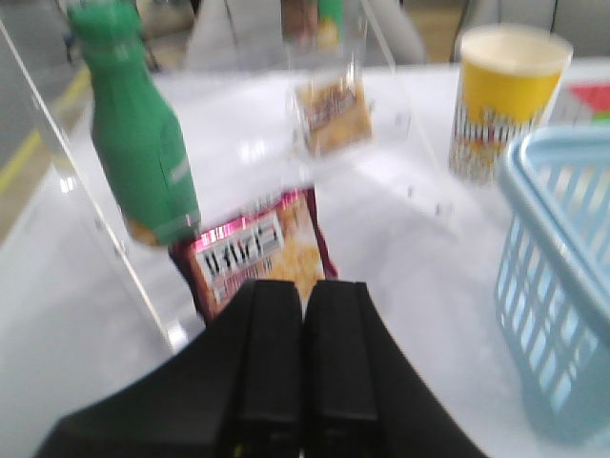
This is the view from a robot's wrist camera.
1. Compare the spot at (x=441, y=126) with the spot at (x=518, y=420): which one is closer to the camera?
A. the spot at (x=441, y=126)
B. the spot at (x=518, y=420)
B
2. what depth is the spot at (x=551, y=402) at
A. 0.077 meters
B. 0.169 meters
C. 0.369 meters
C
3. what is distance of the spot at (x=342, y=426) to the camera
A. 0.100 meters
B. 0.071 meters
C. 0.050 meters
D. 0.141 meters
B
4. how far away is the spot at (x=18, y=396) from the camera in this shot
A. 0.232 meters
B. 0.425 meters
B
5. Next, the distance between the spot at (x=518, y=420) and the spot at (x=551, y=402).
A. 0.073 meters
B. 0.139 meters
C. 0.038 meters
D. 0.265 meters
C
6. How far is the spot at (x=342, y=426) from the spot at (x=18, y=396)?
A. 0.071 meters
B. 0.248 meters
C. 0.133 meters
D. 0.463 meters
D
